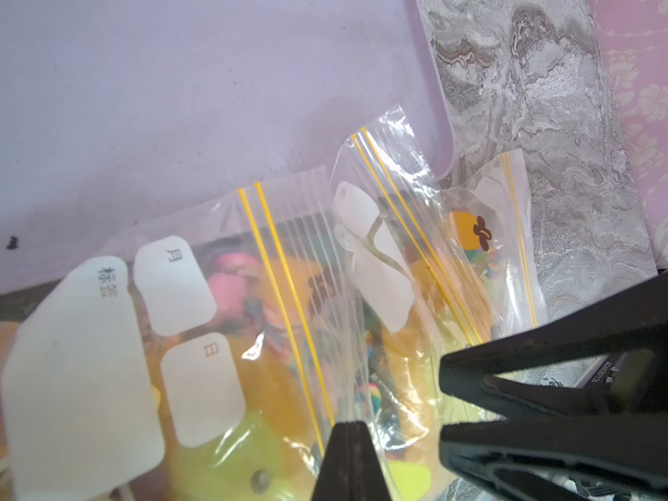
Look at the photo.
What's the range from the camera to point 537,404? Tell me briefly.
The estimated depth of point 537,404 from the camera is 0.108 meters.
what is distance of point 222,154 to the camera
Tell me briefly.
Point 222,154 sits 0.172 meters from the camera.
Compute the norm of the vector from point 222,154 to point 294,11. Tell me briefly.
Point 222,154 and point 294,11 are 0.103 meters apart.
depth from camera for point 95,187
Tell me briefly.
The distance from the camera to point 95,187 is 0.145 meters.
